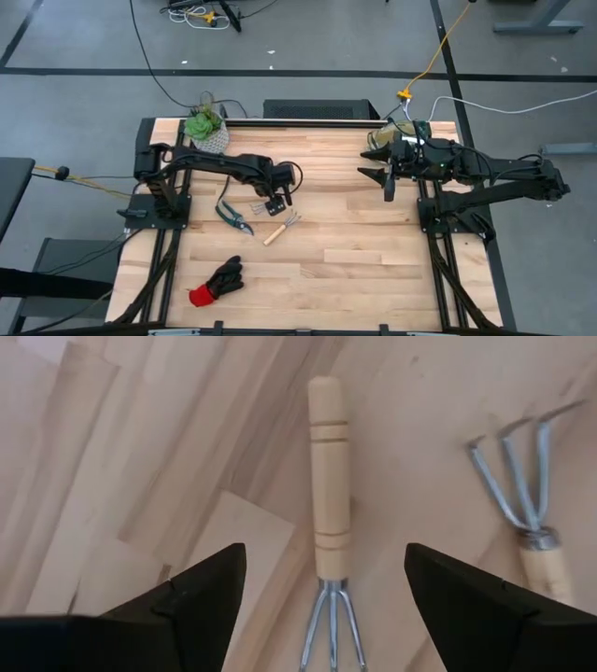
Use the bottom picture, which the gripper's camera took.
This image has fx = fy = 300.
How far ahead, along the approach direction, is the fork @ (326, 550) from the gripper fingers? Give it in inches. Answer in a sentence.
Counting only the direction the gripper points, the fork @ (326, 550) is ahead of the jaw tips by 1.2 in.
